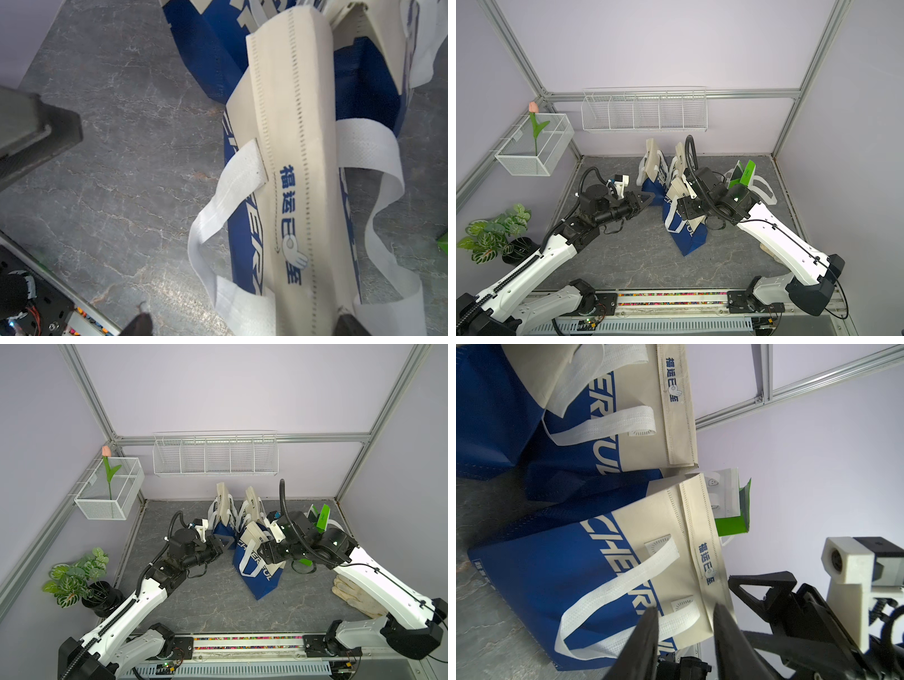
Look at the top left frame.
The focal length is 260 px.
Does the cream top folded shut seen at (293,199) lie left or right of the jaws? right
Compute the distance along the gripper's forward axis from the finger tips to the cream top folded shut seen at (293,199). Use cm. 3.6
